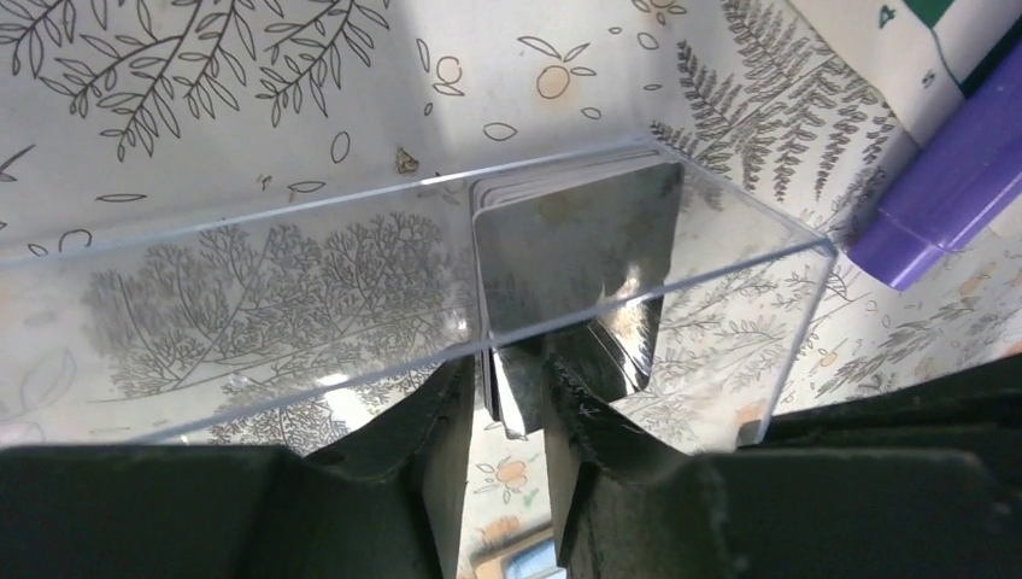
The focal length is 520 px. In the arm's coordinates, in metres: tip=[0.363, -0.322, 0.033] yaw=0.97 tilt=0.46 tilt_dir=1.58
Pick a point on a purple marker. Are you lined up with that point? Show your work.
Purple marker: pixel (959, 183)
Where the gripper would land: (505, 360)
Error right in the picture ≈ 0.165 m
Error up in the picture ≈ 0.032 m
Picture right, in the arm's axes = (cos(yaw), sin(yaw)) = (cos(0.97), sin(0.97)) = (0.565, 0.825)
Picture up, in the arm's axes = (-sin(yaw), cos(yaw)) = (-0.825, 0.565)
Move = error right * picture right + error up * picture up = 0.165 * (0.565, 0.825) + 0.032 * (-0.825, 0.565) = (0.067, 0.154) m
Goal = tip + move = (0.363, -0.322) + (0.067, 0.154) = (0.430, -0.168) m
Distance to move = sqrt(0.067^2 + 0.154^2) = 0.168 m
Lined up (within 0.02 m)? 0.168 >= 0.02, so no
